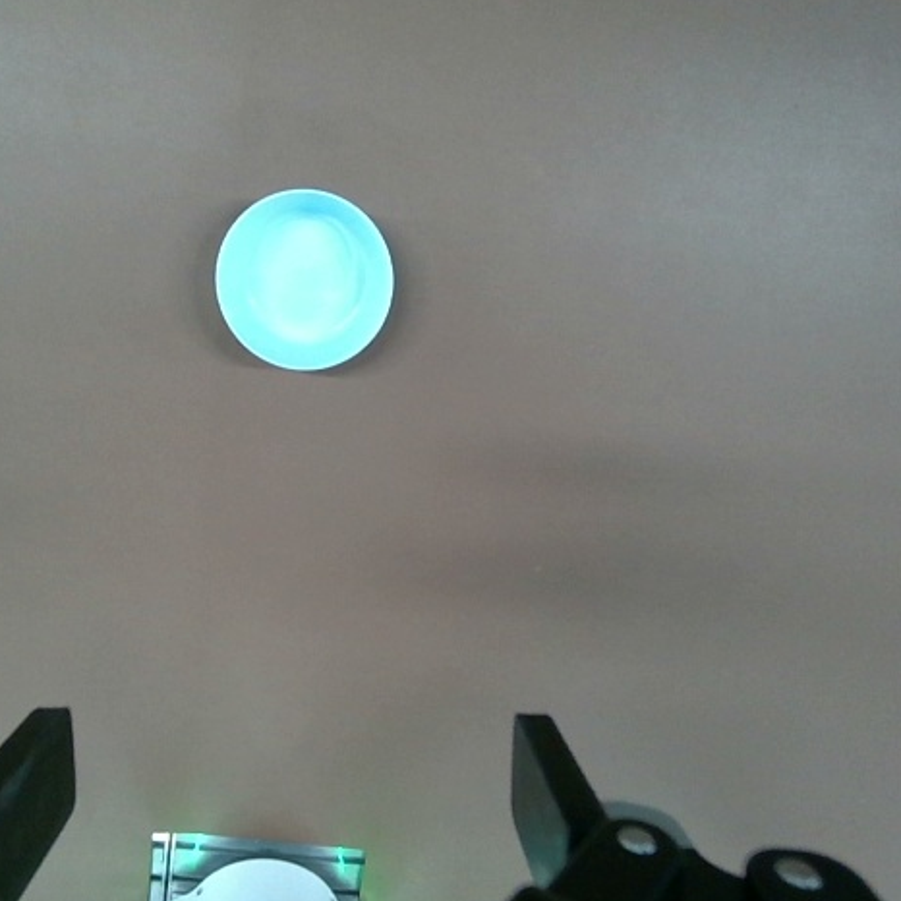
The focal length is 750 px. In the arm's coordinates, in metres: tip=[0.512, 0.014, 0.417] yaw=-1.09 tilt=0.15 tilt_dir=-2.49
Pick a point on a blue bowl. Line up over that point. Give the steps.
Blue bowl: pixel (302, 269)
Spot straight below the gripper: (315, 393)
Offset right in the picture ≈ -0.007 m
Offset up in the picture ≈ 0.093 m
Picture right, in the arm's axes = (cos(yaw), sin(yaw)) = (cos(-1.09), sin(-1.09)) = (0.462, -0.887)
Picture up, in the arm's axes = (-sin(yaw), cos(yaw)) = (0.887, 0.462)
Move = offset right × picture right + offset up × picture up = -0.007 × (0.462, -0.887) + 0.093 × (0.887, 0.462) = (0.079, 0.049) m
Target = tip + move = (0.512, 0.014) + (0.079, 0.049) = (0.591, 0.063) m
Distance to move = √(0.079² + 0.049²) = 0.093 m
Lined up already (within 0.02 m)? 0.093 ≥ 0.02, so no
